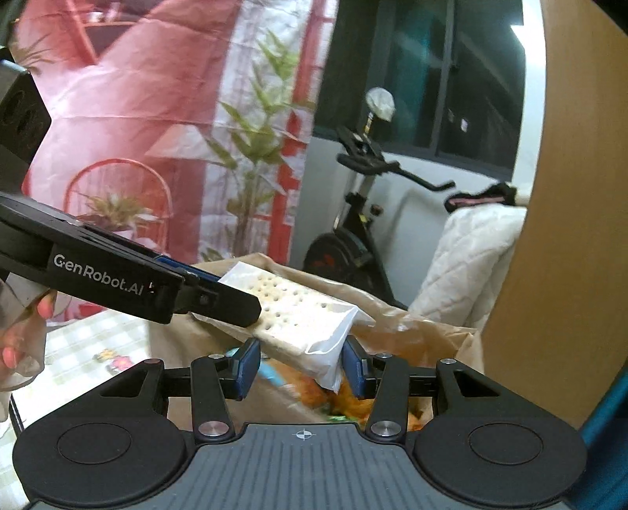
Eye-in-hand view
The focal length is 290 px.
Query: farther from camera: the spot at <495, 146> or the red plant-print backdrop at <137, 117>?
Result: The spot at <495, 146>.
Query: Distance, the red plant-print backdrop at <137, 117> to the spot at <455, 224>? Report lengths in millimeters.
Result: Approx. 1058 mm.
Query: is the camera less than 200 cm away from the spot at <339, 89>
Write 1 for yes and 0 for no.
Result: 1
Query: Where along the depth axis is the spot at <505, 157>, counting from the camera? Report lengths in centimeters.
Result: Approx. 101.3 cm.
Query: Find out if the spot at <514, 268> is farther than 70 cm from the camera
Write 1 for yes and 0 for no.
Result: 0
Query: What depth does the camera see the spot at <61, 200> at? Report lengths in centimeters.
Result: Approx. 71.4 cm.
